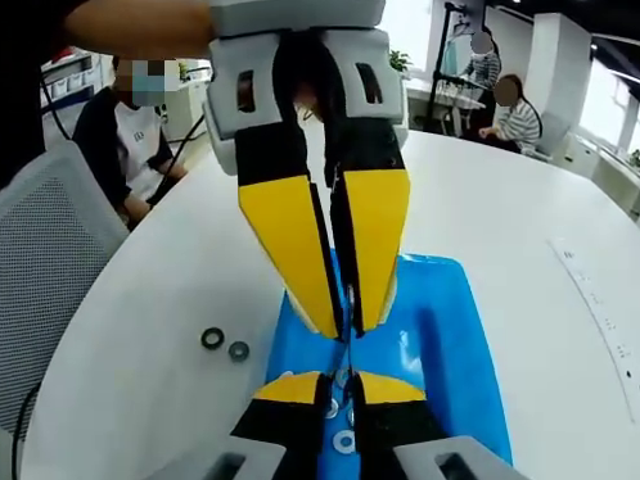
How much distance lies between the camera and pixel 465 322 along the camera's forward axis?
0.493ft

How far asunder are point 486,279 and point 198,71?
455.4 centimetres

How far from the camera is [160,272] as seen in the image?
0.784 feet

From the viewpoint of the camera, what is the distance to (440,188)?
39.3 cm

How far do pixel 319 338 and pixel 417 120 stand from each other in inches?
103.99

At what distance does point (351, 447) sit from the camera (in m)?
0.124

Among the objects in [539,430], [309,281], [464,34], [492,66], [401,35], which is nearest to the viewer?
[309,281]

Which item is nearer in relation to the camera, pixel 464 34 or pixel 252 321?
pixel 252 321

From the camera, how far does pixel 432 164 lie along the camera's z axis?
468 mm

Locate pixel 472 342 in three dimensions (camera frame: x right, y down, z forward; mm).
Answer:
(92, 62, 138)

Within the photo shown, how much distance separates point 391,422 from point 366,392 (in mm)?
21

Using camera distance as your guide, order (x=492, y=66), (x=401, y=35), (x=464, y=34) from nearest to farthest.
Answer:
1. (x=464, y=34)
2. (x=492, y=66)
3. (x=401, y=35)

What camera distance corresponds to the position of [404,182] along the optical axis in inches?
3.08

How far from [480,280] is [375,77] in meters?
0.227

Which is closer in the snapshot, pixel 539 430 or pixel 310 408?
pixel 310 408

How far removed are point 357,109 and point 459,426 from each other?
177mm

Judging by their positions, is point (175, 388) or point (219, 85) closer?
point (219, 85)

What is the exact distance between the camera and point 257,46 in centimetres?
9.3

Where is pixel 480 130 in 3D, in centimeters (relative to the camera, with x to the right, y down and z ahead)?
(124.4, -89.4, 175.6)

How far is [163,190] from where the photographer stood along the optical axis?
778mm

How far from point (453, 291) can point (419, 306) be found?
3.6cm

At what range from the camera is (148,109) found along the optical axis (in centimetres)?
64.5

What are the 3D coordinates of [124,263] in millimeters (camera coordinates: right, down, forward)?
(-221, 23, 246)
